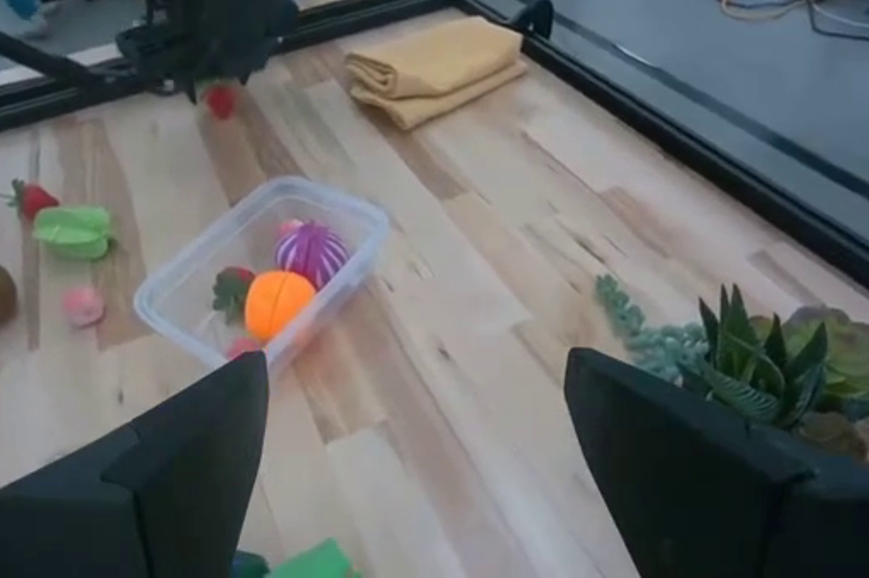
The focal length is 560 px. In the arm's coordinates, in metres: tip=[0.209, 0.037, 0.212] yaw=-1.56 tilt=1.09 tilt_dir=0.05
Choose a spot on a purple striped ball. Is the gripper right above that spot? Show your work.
Purple striped ball: at (313, 254)
Going straight down, the gripper lands: below the image
Gap right in the image ≈ -0.064 m
Gap up in the image ≈ 0.227 m
Image right, in the arm's axes = (cos(yaw), sin(yaw)) = (cos(-1.56), sin(-1.56)) = (0.011, -1.000)
Image up, in the arm's axes = (-sin(yaw), cos(yaw)) = (1.000, 0.011)
Move = gap right * image right + gap up * image up = -0.064 * (0.011, -1.000) + 0.227 * (1.000, 0.011) = (0.226, 0.066) m
Target = tip + move = (0.209, 0.037) + (0.226, 0.066) = (0.435, 0.103) m
Length of the move = sqrt(0.226^2 + 0.066^2) = 0.235 m
Lined up (within 0.02 m)? 0.235 >= 0.02, so no
